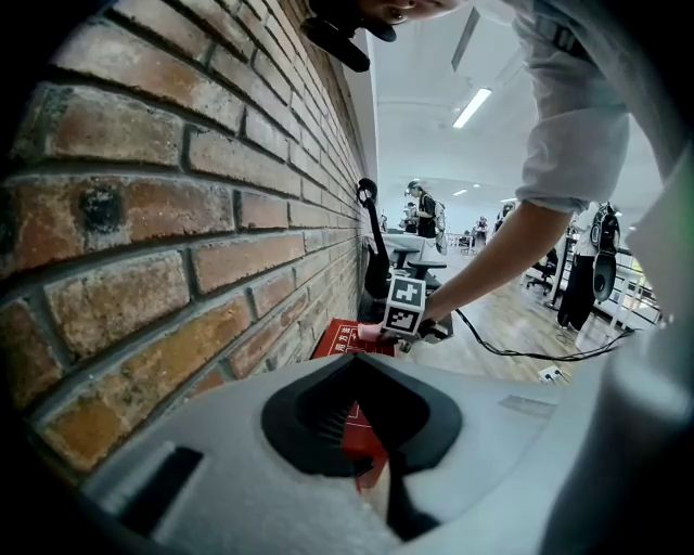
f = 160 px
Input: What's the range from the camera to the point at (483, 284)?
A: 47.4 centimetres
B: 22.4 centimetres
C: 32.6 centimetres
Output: B: 22.4 centimetres
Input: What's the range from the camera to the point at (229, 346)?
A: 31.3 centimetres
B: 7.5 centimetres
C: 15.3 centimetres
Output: C: 15.3 centimetres
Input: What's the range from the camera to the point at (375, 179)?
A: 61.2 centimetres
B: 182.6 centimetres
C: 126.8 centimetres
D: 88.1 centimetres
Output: B: 182.6 centimetres
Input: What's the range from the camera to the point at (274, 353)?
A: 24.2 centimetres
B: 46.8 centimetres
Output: A: 24.2 centimetres
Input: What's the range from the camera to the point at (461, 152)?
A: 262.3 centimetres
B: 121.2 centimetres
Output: A: 262.3 centimetres
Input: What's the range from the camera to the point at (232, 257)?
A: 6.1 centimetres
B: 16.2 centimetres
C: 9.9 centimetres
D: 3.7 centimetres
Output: B: 16.2 centimetres
